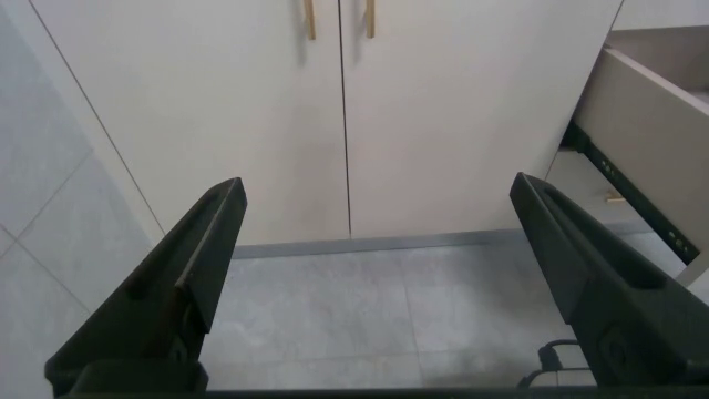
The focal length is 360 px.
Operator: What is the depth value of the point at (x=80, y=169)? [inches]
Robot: It's about 23.0 inches away.
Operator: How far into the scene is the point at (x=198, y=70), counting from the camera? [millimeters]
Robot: Maybe 546 millimeters.
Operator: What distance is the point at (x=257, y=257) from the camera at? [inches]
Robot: I'd say 37.2 inches.
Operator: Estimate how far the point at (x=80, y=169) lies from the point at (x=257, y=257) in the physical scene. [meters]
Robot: 0.455 meters
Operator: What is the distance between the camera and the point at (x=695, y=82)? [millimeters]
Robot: About 774 millimeters.
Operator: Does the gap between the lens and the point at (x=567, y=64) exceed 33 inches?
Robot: no
